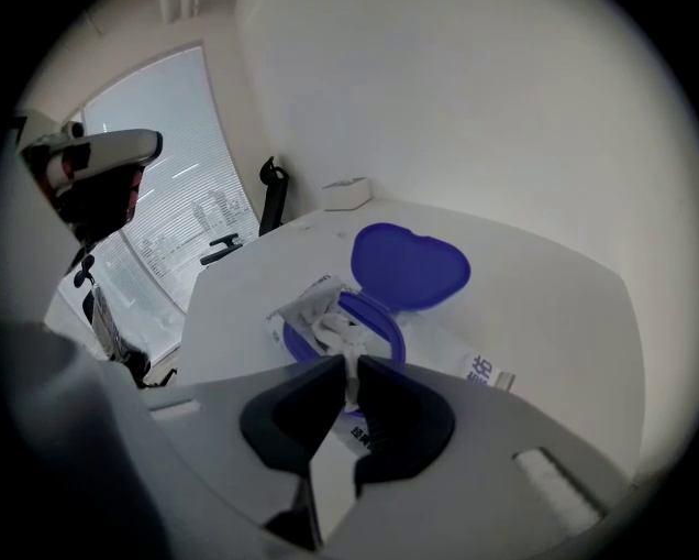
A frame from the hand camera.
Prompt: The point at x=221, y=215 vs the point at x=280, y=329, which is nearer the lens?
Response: The point at x=280, y=329.

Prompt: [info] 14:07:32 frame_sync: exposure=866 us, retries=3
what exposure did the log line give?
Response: the exposure was 866 us.

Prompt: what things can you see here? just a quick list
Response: wipes pack, white table, black gripper, small white box, window blinds, office chair

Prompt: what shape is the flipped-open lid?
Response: rounded, a bit like a heart

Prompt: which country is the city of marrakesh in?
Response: morocco

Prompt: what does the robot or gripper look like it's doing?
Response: it seems to be pulling a wipe out of an open pack.

